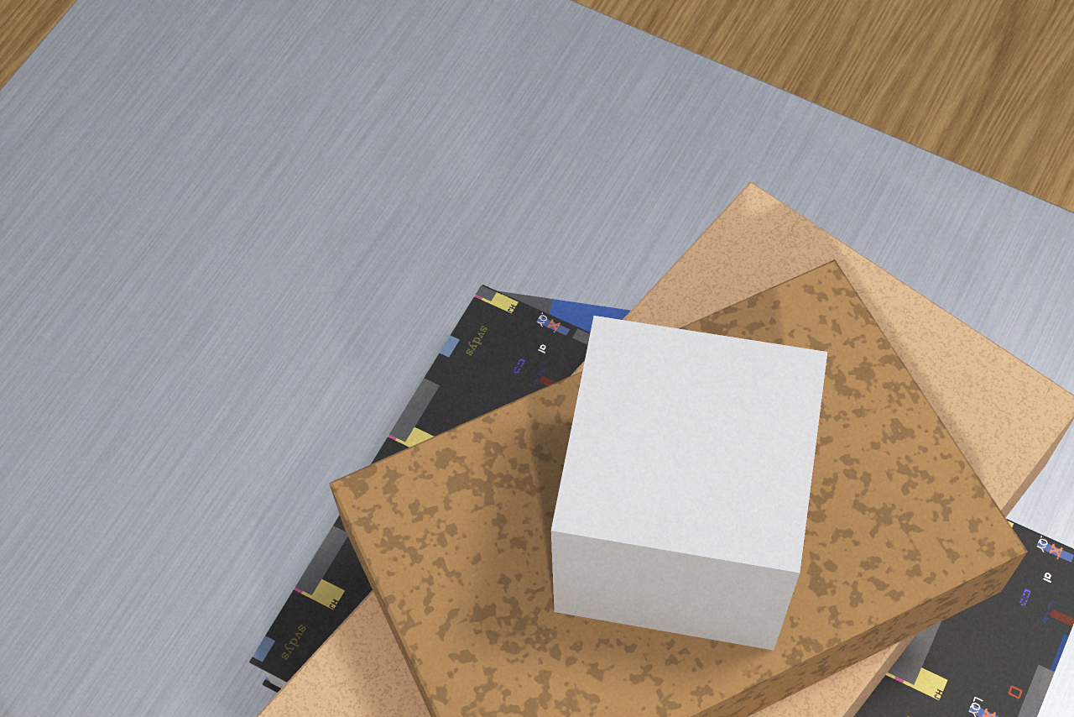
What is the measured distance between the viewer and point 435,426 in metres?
0.506

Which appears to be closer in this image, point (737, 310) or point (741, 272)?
point (737, 310)

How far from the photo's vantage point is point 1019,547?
0.404 m

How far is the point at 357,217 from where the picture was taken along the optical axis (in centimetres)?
58.2

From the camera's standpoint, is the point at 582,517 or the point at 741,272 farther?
the point at 741,272

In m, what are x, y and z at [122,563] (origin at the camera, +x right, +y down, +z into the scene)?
(-0.130, 0.064, 0.525)

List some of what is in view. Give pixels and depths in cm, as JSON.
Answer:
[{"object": "block", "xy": [686, 482], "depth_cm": 35.7}]

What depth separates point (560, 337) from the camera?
51.8 centimetres

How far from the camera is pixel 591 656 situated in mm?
394

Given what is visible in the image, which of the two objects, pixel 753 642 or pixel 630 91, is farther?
pixel 630 91

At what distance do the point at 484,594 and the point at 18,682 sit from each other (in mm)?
185

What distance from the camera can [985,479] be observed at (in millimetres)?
445

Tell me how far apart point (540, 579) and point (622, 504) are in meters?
0.056

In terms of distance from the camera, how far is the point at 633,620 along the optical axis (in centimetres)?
39.3

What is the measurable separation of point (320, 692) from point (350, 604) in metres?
0.059

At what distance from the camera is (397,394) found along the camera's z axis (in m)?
0.551

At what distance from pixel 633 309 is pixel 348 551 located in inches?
4.29

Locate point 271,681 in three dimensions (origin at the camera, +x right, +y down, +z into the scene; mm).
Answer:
(-78, 94, 490)
